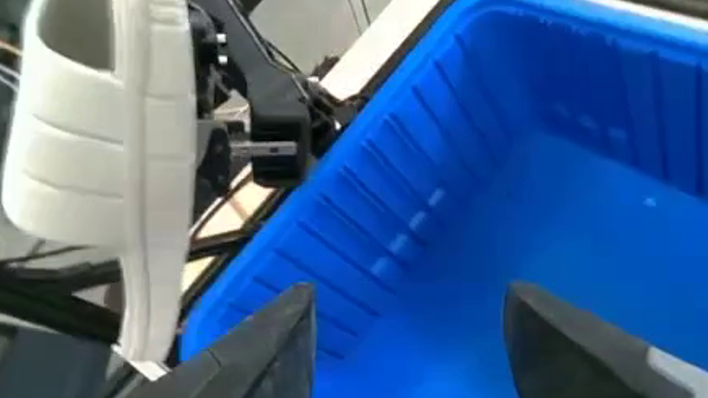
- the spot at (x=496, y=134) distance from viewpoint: 58.2 cm
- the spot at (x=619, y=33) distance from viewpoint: 40.4 cm
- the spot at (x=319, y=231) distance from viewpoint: 49.4 cm
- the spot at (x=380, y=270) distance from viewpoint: 56.4 cm
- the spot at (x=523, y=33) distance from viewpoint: 49.8 cm
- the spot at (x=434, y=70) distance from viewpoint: 50.3 cm
